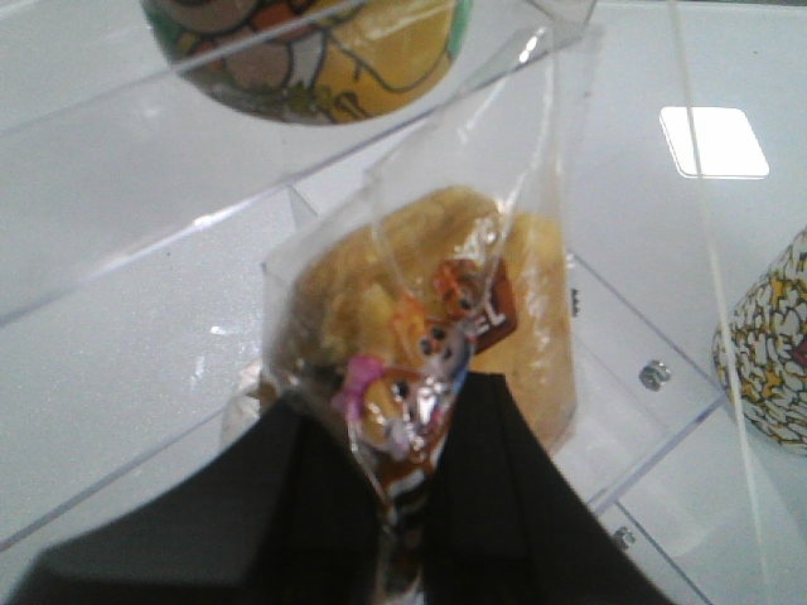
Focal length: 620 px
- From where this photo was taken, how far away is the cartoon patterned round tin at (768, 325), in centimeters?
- In camera coordinates, the cartoon patterned round tin at (768, 325) has a depth of 27.5cm.
